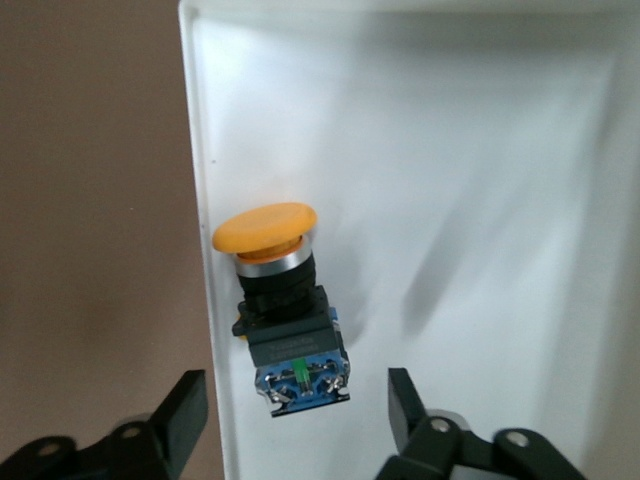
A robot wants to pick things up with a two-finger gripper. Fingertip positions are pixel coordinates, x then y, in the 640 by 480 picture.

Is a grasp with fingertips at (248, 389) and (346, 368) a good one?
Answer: No

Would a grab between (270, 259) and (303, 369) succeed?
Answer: No

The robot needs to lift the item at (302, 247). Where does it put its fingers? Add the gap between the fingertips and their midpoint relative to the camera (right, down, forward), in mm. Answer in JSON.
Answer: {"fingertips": [[218, 315], [346, 285]], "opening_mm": 84, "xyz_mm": [-25, 38, 246]}

